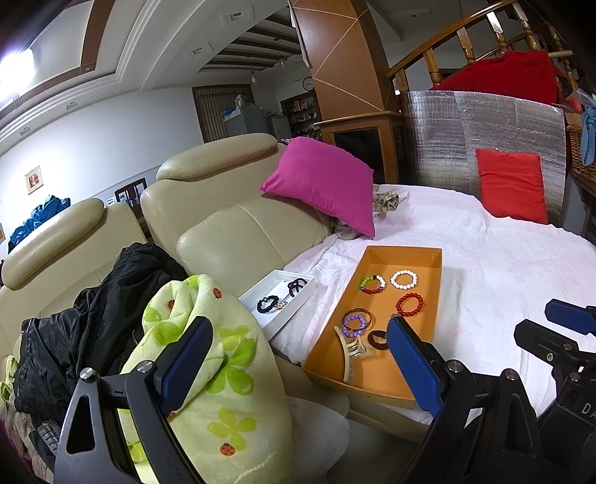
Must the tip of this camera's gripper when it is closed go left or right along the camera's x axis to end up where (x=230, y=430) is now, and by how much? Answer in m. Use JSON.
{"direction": "left", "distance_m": 0.083}

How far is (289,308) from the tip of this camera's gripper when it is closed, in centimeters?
38.9

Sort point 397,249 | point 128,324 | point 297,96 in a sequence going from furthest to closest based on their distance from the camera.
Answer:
point 297,96 > point 397,249 > point 128,324

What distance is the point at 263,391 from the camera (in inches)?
10.56

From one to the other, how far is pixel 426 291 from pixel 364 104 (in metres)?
0.99

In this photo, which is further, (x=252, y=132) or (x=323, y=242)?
(x=252, y=132)

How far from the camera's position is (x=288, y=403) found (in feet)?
1.05

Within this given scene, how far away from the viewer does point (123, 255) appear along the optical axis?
0.45m

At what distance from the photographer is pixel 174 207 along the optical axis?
646 millimetres

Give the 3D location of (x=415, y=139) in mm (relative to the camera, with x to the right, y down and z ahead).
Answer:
(665, -656, 1048)

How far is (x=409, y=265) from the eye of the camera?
53.9cm

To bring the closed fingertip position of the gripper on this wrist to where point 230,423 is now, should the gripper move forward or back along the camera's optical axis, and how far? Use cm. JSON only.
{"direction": "forward", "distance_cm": 8.8}

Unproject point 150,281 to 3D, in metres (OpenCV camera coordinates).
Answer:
(-0.317, 0.054, 0.420)

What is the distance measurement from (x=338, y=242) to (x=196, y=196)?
1.664ft

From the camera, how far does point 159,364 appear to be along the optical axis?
0.231 ft

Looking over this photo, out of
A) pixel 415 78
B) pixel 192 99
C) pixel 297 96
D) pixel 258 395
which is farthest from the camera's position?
pixel 297 96

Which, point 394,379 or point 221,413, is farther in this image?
point 394,379

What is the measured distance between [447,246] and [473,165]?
0.75m

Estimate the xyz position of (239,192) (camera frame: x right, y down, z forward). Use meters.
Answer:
(-0.200, -0.219, 0.749)

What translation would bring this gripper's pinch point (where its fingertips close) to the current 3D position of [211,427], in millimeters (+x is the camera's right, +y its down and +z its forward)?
(-104, 175, 76)

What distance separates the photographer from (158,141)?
3160 millimetres

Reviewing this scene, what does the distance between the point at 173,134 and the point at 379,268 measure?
4.36 metres

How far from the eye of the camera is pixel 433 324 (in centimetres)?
34.1

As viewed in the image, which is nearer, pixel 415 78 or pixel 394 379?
pixel 394 379

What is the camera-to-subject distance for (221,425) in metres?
0.21

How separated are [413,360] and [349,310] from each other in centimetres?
41.3

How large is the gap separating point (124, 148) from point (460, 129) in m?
4.36
